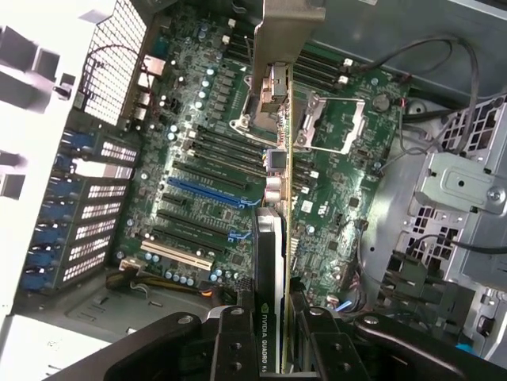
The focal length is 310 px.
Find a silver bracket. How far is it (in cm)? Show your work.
Location: (455, 182)
Edge pixels: (457, 209), (469, 160)
Size in pixels = sqrt((469 - 457)^2 + (209 - 160)^2) = 50 px
True size: about 5.0 cm
Depth = focal length * true size / size in pixels = 310 * 5.0 / 50 = 31.0 cm
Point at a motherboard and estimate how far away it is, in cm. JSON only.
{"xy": [198, 186], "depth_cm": 37.4}
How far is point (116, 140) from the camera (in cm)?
30.5
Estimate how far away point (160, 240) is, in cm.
37.6
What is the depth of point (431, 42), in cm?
29.5
